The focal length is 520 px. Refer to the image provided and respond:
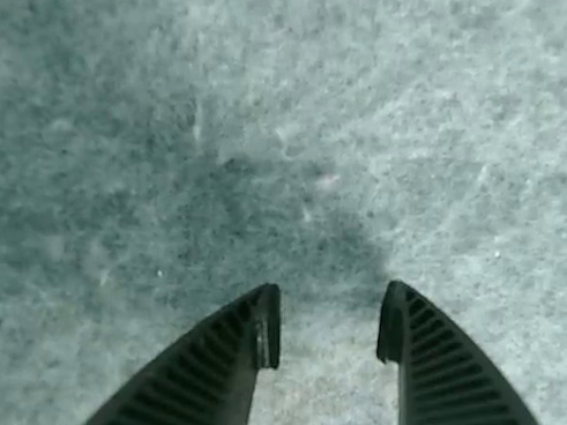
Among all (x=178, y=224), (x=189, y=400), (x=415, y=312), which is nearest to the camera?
(x=189, y=400)

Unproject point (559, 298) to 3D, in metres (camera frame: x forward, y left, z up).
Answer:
(0.128, -0.070, -0.022)

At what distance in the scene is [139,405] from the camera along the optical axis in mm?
85

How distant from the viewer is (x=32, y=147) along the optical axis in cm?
13.6

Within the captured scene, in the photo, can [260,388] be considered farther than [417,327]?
Yes

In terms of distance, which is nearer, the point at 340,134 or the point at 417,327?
the point at 417,327

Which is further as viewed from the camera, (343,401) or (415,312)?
(343,401)

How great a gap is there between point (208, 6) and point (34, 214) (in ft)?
0.225

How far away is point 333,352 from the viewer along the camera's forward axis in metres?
0.135

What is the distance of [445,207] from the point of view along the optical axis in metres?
0.129

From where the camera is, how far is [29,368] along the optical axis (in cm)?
14.1

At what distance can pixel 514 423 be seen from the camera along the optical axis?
0.081 meters

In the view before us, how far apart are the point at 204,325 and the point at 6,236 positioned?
0.066 m

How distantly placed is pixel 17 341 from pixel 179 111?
73mm

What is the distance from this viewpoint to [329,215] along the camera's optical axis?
13.1 cm

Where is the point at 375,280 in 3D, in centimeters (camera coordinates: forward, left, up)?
(13.2, -2.4, -1.7)

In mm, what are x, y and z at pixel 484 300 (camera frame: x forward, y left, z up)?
(130, -51, -23)

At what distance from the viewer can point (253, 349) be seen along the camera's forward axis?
11.1 cm

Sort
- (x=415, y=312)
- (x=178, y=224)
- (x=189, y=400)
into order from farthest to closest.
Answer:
(x=178, y=224) → (x=415, y=312) → (x=189, y=400)

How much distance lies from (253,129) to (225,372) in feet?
0.198

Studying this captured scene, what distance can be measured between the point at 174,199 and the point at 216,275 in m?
0.022

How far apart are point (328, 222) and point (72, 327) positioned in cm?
7.2

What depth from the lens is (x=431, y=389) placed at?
0.090m
